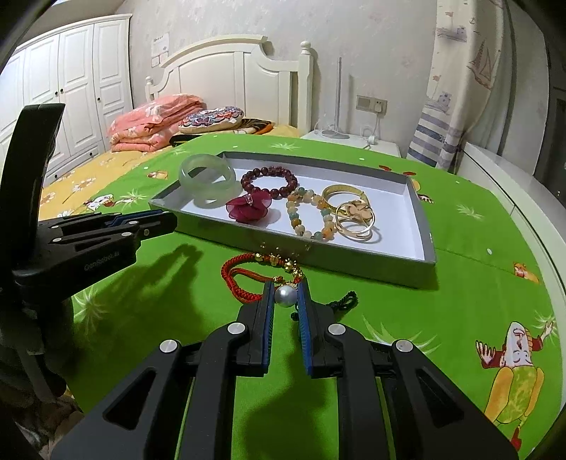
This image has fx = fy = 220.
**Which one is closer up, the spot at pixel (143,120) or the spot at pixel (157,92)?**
The spot at pixel (143,120).

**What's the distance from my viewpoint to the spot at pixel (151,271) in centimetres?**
17.8 cm.

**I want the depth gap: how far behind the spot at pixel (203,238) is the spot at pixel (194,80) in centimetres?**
103.5 cm.

